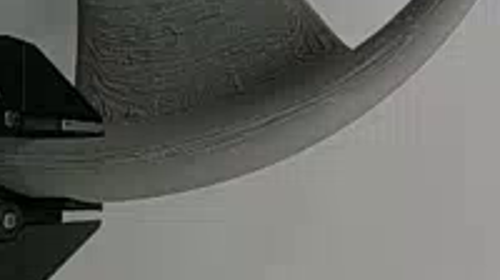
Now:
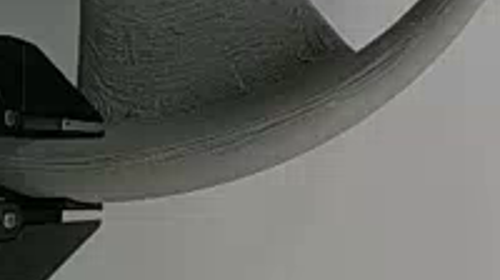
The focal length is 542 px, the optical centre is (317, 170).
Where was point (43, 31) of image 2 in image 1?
hidden
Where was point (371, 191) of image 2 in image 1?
[344, 210]
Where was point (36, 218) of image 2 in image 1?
on the gripper
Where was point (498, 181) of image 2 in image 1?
[458, 198]
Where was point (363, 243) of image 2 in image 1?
[339, 256]
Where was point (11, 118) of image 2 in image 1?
on the gripper
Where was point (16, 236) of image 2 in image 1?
on the gripper
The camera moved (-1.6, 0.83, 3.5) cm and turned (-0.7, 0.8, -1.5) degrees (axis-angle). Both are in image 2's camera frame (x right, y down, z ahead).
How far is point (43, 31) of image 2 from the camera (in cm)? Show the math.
Same point in image 1: hidden, so can't triangulate
Depth by eye ≈ 27.0 cm
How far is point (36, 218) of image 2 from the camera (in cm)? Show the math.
Same point in image 1: it moves with the camera, so can't triangulate
Depth by eye ≈ 12.5 cm
